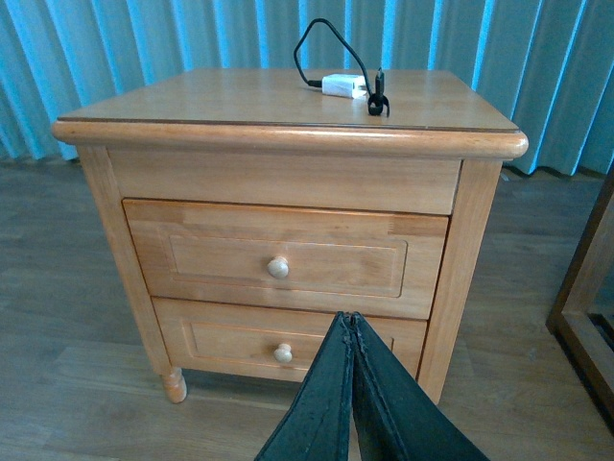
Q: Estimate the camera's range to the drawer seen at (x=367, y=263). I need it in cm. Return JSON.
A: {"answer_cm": 44.4}
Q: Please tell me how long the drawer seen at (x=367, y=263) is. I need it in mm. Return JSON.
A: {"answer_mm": 369}
